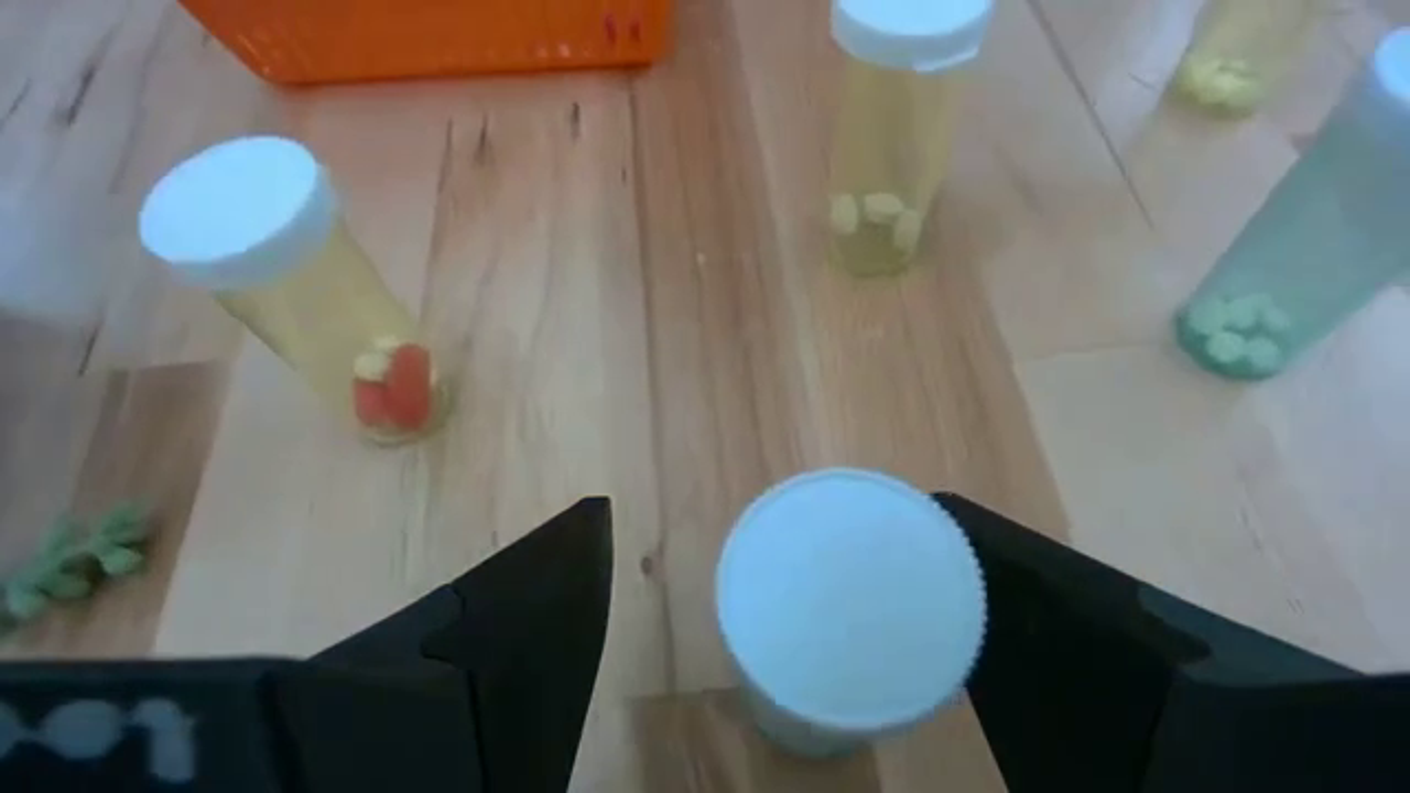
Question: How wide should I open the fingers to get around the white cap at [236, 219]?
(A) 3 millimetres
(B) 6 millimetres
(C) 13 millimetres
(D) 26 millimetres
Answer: (D) 26 millimetres

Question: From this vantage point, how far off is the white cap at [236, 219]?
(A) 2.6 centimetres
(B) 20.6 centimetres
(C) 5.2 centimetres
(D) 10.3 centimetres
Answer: (D) 10.3 centimetres

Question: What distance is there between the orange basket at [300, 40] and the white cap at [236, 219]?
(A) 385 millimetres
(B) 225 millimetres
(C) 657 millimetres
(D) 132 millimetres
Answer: (D) 132 millimetres

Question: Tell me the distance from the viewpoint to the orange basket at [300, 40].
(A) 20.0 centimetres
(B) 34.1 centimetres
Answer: (A) 20.0 centimetres

